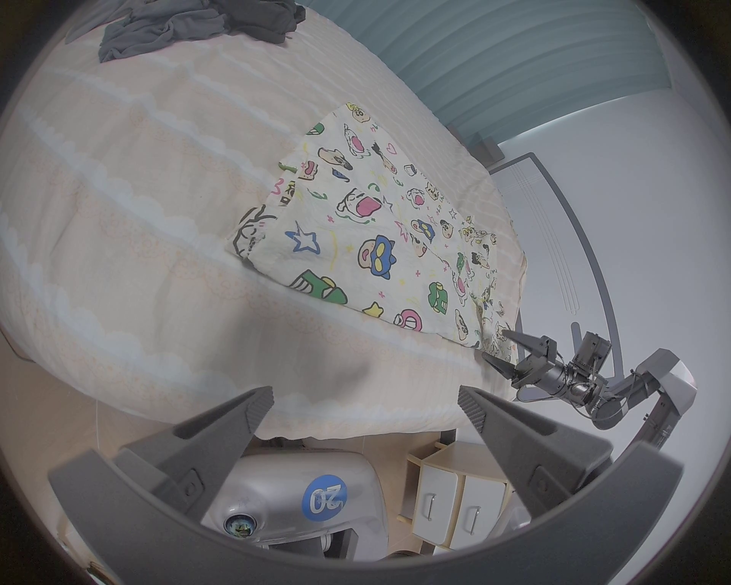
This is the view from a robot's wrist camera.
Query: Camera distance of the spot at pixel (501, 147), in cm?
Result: That's 115.1 centimeters.
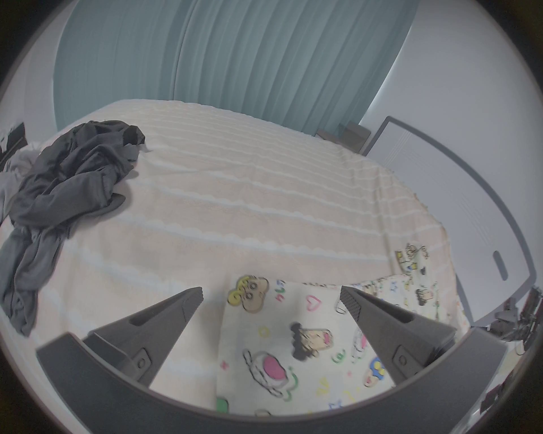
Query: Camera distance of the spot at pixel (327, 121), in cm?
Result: That's 122.1 centimeters.
